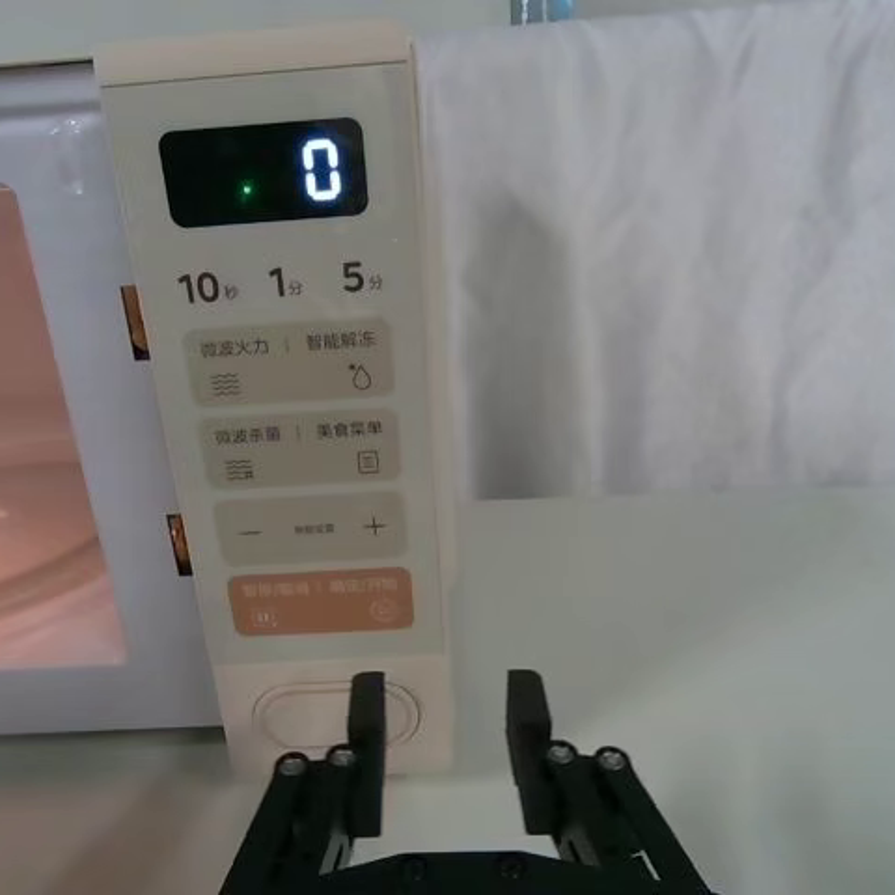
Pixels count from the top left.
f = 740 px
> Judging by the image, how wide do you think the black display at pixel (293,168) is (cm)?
The real width of the black display at pixel (293,168) is roughly 2.3 centimetres.
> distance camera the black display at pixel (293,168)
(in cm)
The camera's distance to the black display at pixel (293,168) comes out to 18.9 centimetres.
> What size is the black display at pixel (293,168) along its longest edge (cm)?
In real life, the black display at pixel (293,168) is about 5.1 centimetres long.
